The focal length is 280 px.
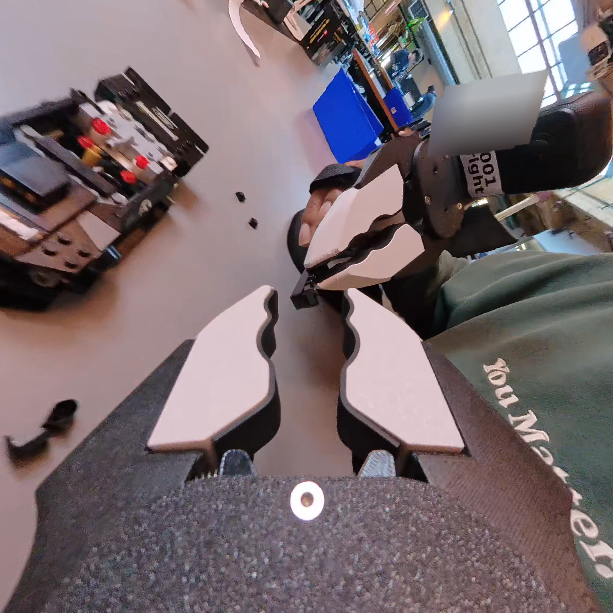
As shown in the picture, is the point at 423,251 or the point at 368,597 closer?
the point at 368,597

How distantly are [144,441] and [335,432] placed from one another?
20.7cm

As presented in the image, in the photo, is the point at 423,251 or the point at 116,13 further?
the point at 116,13

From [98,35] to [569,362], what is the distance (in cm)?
46.3

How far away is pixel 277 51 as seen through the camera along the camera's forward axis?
25.37 inches

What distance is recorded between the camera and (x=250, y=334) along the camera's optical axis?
0.095 meters

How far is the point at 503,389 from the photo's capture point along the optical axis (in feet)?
0.778

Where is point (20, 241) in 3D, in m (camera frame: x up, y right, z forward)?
(0.025, -0.109, 0.108)

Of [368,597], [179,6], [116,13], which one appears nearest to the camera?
[368,597]

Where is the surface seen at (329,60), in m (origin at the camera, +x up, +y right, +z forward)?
(0.928, 0.088, 1.055)

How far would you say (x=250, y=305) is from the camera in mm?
111

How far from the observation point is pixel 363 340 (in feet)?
0.303

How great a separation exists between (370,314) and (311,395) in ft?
0.505

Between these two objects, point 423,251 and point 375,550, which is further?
point 423,251

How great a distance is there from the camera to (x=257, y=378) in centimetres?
7.8

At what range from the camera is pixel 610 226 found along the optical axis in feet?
14.424

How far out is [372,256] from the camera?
178 mm

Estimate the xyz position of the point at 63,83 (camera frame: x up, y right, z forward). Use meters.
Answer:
(0.143, -0.157, 0.184)

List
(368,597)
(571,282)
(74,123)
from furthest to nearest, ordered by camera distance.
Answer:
(571,282) → (74,123) → (368,597)

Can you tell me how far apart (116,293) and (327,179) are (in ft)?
0.490

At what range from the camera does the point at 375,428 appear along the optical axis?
6.5 centimetres

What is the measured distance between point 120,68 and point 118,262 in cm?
18.3

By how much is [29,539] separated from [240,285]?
17.0 centimetres
